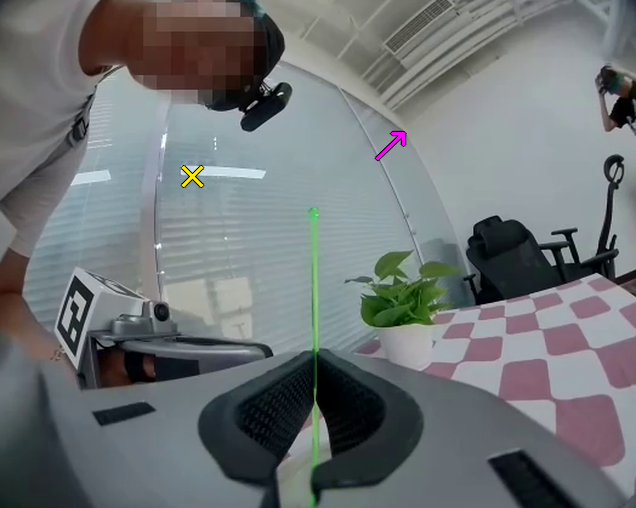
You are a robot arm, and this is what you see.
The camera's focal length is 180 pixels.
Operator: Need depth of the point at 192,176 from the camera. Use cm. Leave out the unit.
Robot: 39.8
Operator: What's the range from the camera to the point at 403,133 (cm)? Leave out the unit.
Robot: 169.6
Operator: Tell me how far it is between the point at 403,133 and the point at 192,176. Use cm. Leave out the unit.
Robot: 211.6
